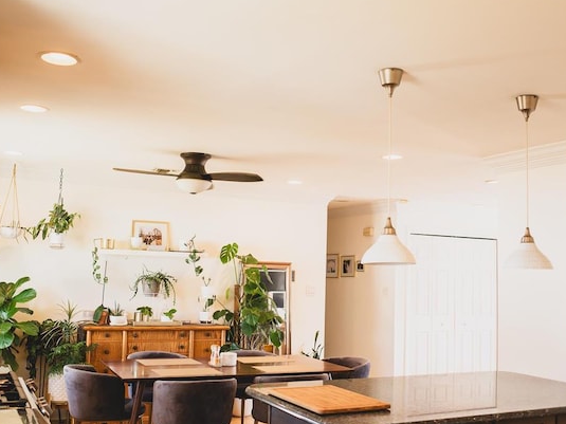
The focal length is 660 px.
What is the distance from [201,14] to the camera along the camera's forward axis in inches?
98.7

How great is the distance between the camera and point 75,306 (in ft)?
22.5

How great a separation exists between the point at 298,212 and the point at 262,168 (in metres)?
2.14

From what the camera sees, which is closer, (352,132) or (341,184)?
(352,132)

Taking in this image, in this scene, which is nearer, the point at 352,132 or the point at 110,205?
the point at 352,132

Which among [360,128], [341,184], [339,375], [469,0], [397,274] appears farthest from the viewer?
[397,274]

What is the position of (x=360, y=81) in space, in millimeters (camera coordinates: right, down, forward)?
(385, -648, 3288)

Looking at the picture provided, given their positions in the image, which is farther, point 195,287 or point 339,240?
point 339,240

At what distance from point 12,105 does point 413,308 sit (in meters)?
5.77

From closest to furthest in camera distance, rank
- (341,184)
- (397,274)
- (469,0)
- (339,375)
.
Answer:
(469,0), (339,375), (341,184), (397,274)

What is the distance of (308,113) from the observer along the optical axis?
156 inches

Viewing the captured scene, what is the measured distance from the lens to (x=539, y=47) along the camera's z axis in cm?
274

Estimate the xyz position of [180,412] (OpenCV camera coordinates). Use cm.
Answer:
(-67, 132, 433)

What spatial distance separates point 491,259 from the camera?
8995 mm

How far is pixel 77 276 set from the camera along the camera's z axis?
693 cm

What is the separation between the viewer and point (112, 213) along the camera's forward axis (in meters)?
7.15

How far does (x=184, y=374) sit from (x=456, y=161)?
272cm

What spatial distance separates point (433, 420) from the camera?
2.66m

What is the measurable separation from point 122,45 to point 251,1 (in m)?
0.77

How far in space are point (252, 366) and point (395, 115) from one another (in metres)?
2.42

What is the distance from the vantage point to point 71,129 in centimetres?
463

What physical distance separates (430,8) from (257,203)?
563 cm

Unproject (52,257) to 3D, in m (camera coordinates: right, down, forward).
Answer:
(-2.39, 0.47, 6.85)
